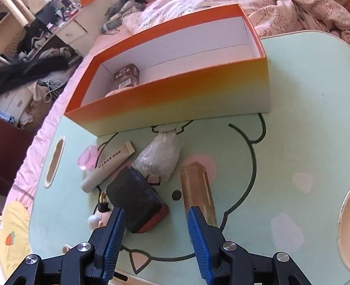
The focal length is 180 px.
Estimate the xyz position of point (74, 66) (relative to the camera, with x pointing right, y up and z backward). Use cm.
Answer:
(-90.6, 74.0, -141.2)

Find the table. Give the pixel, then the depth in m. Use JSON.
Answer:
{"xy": [305, 96], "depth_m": 0.154}

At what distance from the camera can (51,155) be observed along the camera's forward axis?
31.5 centimetres

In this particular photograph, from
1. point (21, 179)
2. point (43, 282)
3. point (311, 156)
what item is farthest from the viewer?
point (21, 179)

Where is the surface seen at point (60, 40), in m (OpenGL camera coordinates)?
(-1.137, 1.121, -1.416)

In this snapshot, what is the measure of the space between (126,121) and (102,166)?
62 mm

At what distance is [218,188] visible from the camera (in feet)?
0.504

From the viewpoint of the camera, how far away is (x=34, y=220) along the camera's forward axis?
25.7cm

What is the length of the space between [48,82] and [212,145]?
1766 mm

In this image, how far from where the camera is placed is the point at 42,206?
261 millimetres

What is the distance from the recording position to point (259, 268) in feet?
0.199

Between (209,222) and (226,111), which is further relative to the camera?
(226,111)

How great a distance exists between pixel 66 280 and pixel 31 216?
0.354 m

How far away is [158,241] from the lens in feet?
0.498

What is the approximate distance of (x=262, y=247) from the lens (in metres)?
0.115

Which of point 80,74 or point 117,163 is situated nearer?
point 117,163

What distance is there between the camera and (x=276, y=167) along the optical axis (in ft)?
0.459

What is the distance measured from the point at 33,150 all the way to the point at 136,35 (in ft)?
3.590
